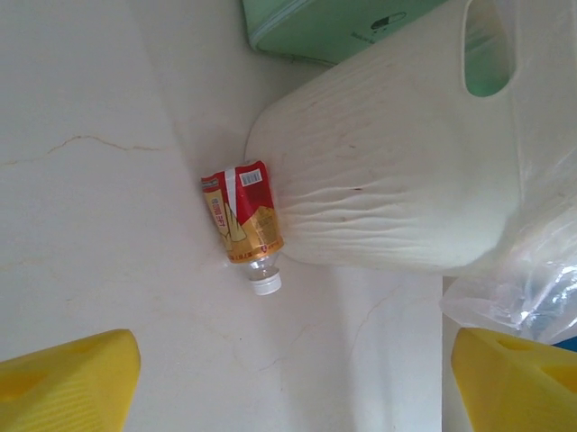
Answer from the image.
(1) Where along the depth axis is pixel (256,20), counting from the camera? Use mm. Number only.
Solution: 381
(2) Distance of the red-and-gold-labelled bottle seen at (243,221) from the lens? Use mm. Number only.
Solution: 328
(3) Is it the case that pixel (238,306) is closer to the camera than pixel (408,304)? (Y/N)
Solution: Y.
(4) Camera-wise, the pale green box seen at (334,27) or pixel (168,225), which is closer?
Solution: pixel (168,225)
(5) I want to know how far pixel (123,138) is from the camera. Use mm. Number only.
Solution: 307
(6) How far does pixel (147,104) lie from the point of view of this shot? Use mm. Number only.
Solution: 325
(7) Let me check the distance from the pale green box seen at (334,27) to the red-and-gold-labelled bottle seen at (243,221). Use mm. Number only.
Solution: 239
